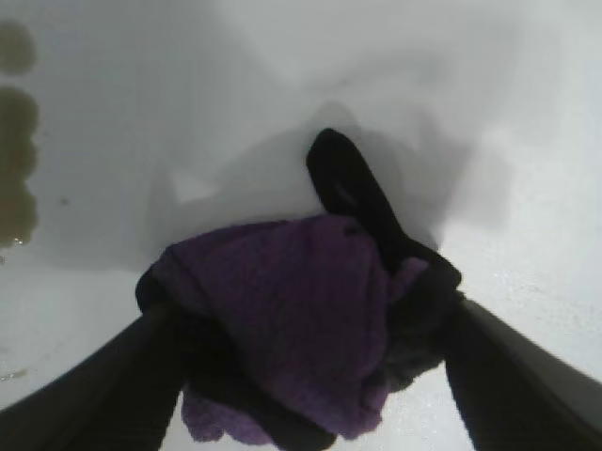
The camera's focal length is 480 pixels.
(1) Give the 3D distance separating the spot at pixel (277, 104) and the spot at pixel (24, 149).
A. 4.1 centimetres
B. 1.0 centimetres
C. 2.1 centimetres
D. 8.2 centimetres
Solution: D
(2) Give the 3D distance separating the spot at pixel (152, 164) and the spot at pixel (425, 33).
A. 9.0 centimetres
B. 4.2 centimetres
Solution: A
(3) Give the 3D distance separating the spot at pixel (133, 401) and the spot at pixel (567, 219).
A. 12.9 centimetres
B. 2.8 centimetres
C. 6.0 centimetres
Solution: A
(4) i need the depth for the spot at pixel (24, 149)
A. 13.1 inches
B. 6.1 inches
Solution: B
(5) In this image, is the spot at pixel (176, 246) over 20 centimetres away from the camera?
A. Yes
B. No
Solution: B
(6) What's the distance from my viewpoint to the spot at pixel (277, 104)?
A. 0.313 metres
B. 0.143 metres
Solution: B
